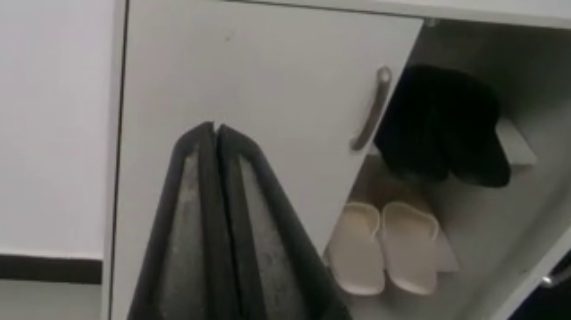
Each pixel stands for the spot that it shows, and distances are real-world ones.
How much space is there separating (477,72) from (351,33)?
1.033ft

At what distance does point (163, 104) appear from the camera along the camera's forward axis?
0.350 meters

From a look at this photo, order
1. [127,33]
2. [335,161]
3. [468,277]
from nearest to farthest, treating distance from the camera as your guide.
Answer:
1. [127,33]
2. [335,161]
3. [468,277]

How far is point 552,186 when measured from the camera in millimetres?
514

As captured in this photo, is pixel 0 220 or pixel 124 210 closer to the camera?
pixel 124 210

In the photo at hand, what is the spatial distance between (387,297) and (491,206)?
8.88 inches

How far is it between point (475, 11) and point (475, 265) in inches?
12.28

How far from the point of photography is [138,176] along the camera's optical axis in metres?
0.385

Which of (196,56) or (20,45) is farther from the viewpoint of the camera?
(20,45)

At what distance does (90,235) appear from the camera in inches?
28.08

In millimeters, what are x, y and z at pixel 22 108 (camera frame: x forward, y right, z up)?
(568, -270, 55)

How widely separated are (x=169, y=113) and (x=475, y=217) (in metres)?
0.368

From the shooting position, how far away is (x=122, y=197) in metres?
0.396

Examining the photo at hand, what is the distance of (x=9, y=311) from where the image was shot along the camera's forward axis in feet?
2.303

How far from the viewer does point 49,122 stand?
58.6 centimetres

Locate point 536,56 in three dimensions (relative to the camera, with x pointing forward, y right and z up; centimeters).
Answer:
(54.6, 20.5, 8.7)

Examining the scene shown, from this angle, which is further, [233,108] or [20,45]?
[20,45]

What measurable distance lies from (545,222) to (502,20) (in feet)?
0.706

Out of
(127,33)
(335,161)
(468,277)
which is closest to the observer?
(127,33)

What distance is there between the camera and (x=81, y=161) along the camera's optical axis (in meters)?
0.631

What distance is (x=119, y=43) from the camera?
0.315 meters

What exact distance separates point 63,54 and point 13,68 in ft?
0.175

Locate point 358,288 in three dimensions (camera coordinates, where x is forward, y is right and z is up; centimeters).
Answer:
(56.1, 6.3, -11.8)
